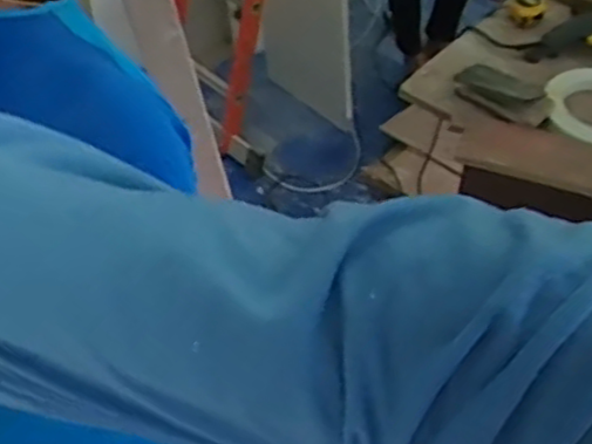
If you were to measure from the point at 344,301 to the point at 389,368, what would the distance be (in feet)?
0.075

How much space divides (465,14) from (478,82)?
54.54 inches

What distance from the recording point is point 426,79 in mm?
1466

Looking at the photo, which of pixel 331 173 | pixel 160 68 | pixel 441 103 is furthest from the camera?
pixel 331 173

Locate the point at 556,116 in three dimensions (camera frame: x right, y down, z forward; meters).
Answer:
(0.433, -0.176, 1.344)

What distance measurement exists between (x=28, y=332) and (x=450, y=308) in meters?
0.123

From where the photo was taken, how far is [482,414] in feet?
0.715

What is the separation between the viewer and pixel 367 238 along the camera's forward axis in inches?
9.42

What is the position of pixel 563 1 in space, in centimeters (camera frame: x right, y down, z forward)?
(51.5, -42.4, 155.5)

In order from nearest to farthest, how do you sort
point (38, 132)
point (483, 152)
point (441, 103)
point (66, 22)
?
point (38, 132)
point (66, 22)
point (483, 152)
point (441, 103)

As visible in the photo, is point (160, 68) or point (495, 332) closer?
point (495, 332)

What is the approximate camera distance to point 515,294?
217mm

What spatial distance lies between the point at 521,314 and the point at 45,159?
16.0 centimetres

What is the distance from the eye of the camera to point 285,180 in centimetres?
253.5

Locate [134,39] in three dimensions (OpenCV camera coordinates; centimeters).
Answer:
(-18.6, -21.1, 94.1)

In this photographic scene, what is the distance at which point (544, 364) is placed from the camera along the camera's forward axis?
0.214 m

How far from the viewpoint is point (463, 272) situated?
0.750ft

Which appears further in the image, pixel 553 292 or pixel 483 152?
pixel 483 152

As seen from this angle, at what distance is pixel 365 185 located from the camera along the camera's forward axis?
2520mm

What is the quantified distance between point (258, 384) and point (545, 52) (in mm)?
1369

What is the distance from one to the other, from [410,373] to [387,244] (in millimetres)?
38

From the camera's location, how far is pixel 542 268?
8.78 inches

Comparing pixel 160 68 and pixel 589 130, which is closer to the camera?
pixel 160 68
